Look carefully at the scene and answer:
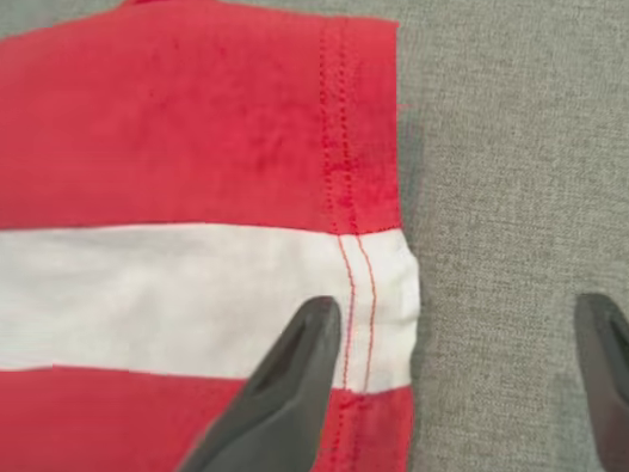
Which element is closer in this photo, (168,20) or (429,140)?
(168,20)

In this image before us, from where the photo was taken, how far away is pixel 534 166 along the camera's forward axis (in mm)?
179

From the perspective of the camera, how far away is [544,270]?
0.540ft

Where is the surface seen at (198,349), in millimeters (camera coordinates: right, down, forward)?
(-26, 26, 141)

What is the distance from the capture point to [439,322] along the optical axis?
0.166 meters

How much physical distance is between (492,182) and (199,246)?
0.092 metres

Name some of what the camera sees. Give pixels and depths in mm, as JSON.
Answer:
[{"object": "shorts", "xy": [30, 292], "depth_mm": 146}]

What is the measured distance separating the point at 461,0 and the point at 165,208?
0.140 meters

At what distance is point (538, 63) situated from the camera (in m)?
0.196

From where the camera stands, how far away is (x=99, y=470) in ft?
0.440

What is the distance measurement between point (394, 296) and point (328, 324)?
48 mm

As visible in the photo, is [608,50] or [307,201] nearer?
[307,201]

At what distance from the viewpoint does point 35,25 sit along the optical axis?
0.824 ft

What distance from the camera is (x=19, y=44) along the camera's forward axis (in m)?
0.161

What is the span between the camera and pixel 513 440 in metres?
0.149

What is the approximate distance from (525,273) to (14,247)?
0.425ft

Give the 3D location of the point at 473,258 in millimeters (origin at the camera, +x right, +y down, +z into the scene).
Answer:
(47, 7, 171)
